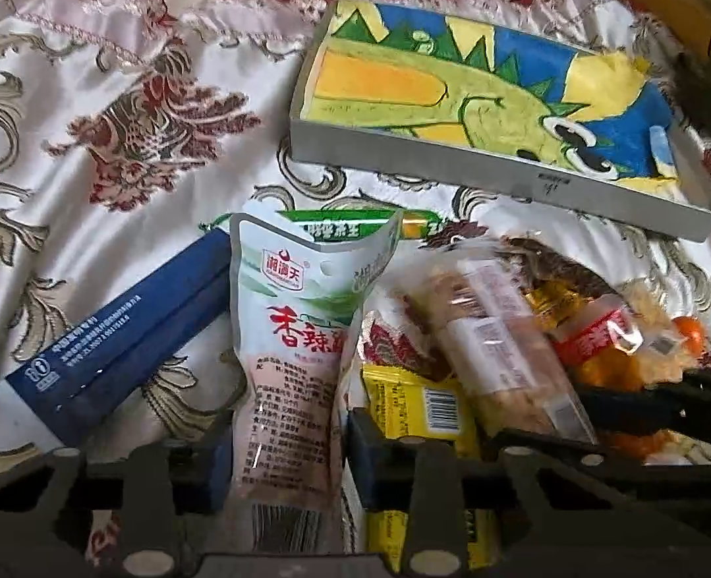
Input: In terms of depth, which comes first from the camera: the spot at pixel (507,179) or the spot at pixel (334,100)?
Output: spot at pixel (507,179)
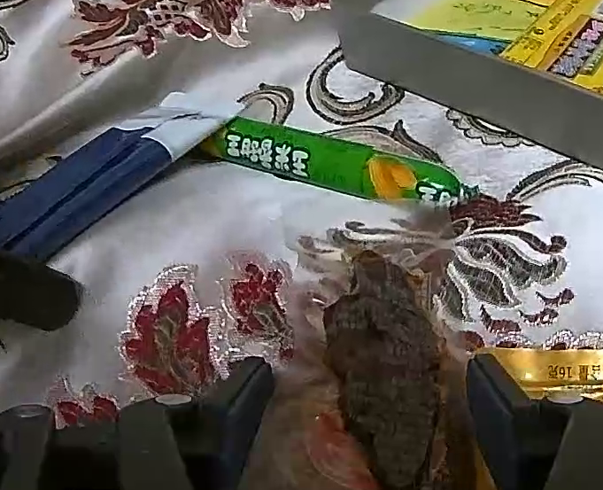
Input: In terms of depth, which comes first from the camera: the spot at pixel (491,432) or the spot at pixel (57,350)?
Output: spot at pixel (491,432)
